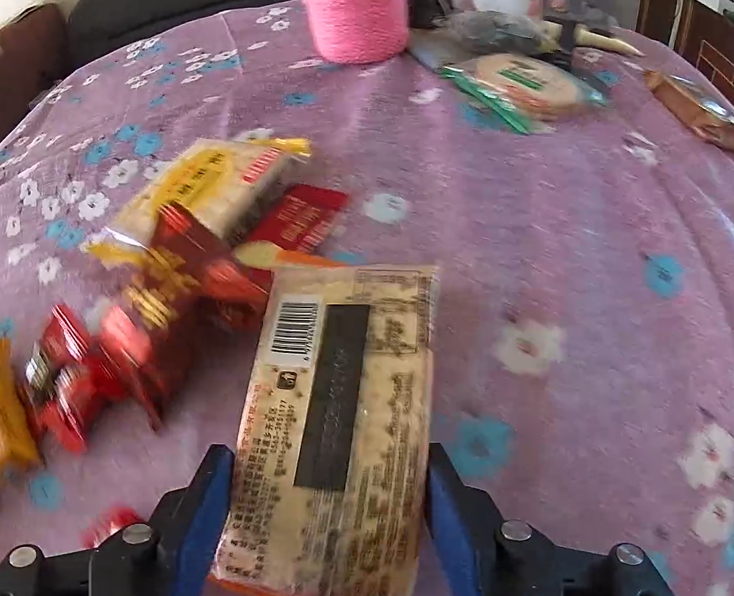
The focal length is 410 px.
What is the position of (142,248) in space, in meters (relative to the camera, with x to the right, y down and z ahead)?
(-0.101, -0.025, 0.167)

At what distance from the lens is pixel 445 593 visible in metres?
0.098

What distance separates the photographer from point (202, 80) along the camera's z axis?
1.031ft

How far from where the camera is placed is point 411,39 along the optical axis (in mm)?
308

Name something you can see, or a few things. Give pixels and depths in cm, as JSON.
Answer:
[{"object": "purple flowered tablecloth", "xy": [612, 263], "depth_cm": 16.3}, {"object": "red foil-wrapped sweets", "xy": [93, 369], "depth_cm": 13.2}]

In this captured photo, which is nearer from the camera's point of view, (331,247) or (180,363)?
(180,363)

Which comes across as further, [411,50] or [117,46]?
[117,46]

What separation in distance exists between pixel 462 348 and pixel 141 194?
171mm

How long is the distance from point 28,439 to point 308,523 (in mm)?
130

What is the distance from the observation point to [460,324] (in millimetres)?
150

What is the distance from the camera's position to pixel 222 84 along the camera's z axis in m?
0.299

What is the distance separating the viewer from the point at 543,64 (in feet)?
0.835

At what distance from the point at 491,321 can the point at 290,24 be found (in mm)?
405

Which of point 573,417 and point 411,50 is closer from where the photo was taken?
point 573,417

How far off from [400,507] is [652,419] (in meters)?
0.104

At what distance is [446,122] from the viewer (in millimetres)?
222

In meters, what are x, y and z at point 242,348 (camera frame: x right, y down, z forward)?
(-0.047, 0.019, 0.150)

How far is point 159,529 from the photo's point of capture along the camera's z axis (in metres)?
0.067
